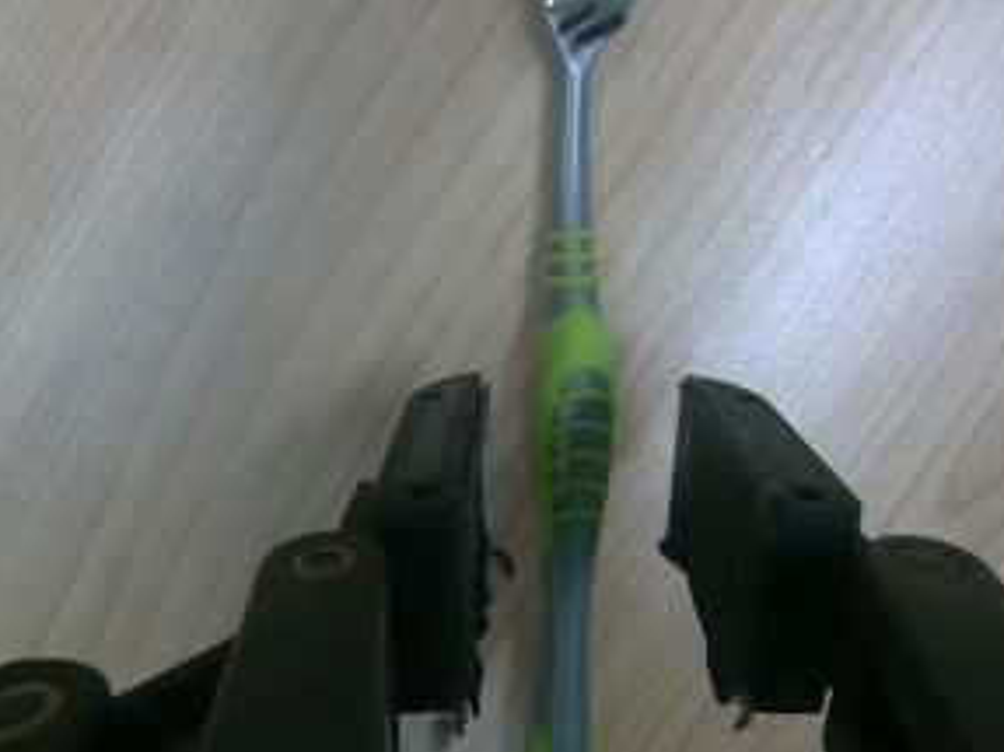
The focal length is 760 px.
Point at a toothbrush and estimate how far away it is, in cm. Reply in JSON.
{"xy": [589, 428], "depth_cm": 11.6}
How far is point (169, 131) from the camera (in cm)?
11.8
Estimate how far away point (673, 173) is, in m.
0.120
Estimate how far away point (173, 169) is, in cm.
12.0
